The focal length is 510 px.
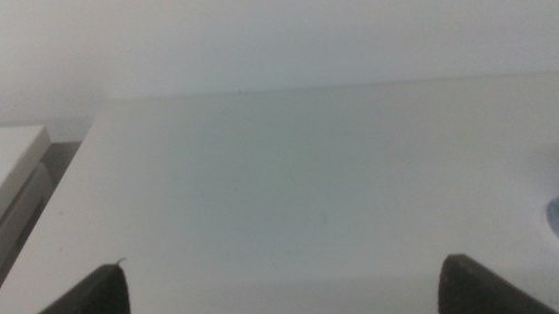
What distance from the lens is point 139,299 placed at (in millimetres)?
350

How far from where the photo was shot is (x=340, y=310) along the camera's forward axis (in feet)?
1.089

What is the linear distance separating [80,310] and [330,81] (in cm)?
57.1

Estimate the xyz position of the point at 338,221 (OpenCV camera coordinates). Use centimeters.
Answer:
(4.8, 5.2, 40.9)

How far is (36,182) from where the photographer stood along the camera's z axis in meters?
0.545

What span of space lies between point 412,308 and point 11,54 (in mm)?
543

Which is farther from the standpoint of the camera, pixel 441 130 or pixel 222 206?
pixel 441 130

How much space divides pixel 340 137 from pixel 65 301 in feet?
1.455

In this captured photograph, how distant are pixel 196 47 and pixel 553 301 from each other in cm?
45.5

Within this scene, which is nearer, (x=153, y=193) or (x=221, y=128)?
(x=153, y=193)

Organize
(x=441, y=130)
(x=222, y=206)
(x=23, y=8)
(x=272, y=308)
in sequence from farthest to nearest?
(x=23, y=8)
(x=441, y=130)
(x=222, y=206)
(x=272, y=308)

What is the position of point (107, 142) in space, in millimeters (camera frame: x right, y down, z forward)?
(-187, -15, 551)

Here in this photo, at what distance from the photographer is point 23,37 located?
0.601 meters

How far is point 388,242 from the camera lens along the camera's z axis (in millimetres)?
384

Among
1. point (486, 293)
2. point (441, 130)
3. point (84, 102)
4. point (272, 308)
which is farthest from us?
point (84, 102)

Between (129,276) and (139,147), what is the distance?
7.81 inches

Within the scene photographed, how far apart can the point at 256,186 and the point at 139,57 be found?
263 mm

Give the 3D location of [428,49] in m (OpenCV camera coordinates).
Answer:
(0.180, -0.130, 0.622)

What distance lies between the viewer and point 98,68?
0.624 meters

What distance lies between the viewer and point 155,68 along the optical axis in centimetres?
62.6

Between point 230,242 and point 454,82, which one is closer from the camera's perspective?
point 230,242

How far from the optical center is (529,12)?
601 mm

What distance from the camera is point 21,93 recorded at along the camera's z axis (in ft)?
2.095
